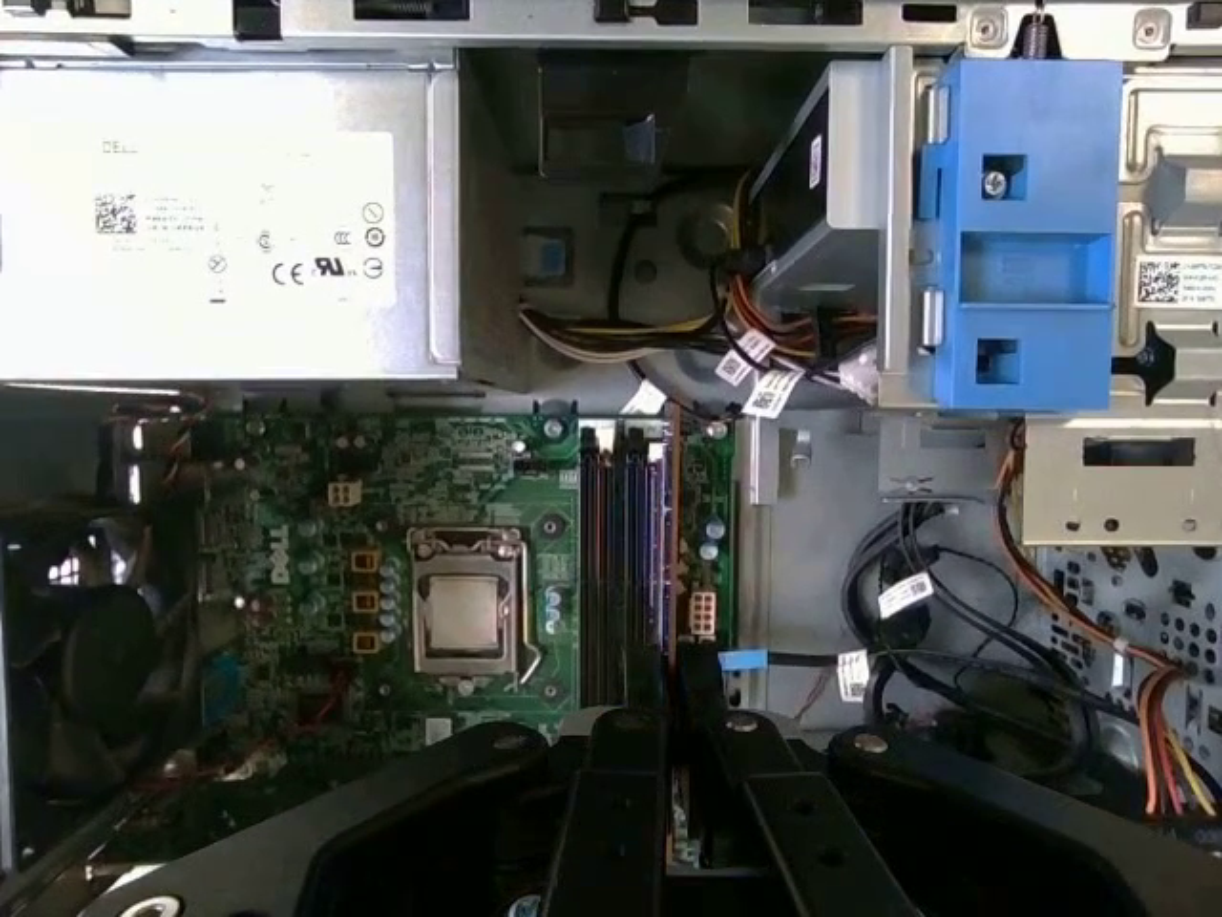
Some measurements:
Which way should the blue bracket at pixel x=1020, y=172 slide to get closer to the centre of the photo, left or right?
left
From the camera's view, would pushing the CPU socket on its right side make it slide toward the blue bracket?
no
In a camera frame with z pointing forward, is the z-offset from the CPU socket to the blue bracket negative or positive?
negative
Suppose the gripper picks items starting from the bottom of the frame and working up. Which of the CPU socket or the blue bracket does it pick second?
the blue bracket
